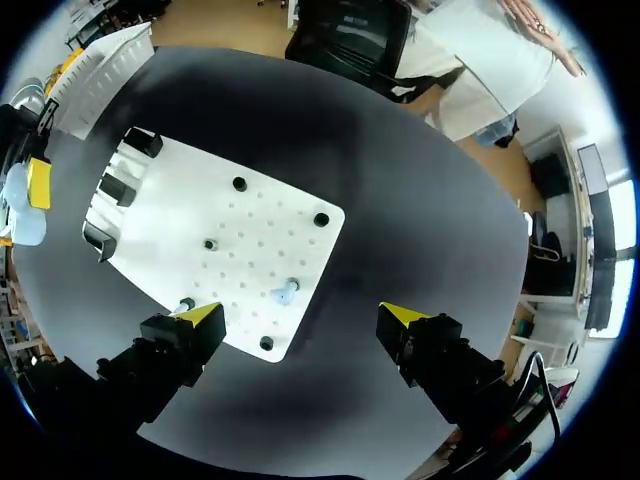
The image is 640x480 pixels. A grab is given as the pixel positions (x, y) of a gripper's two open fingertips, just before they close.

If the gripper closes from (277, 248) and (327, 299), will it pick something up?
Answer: No

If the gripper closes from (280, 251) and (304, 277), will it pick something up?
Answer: No

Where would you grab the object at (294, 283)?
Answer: [[268, 270], [303, 315]]

